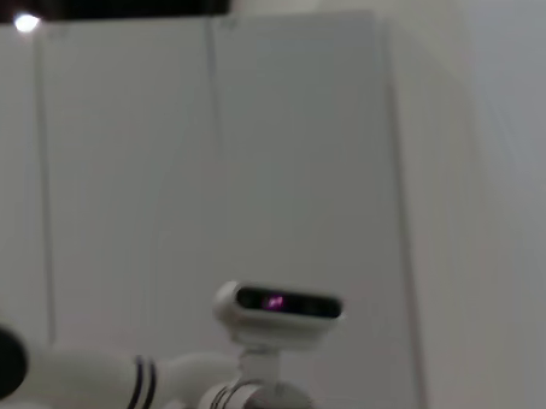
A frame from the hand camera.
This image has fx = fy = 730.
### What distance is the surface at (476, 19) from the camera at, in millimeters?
1083 millimeters

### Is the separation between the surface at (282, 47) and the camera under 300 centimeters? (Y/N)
Y

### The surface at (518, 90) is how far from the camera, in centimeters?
97 centimeters

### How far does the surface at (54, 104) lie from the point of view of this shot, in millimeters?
1538 millimeters

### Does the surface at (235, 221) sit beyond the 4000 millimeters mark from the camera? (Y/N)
N

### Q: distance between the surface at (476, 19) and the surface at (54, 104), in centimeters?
88 centimeters

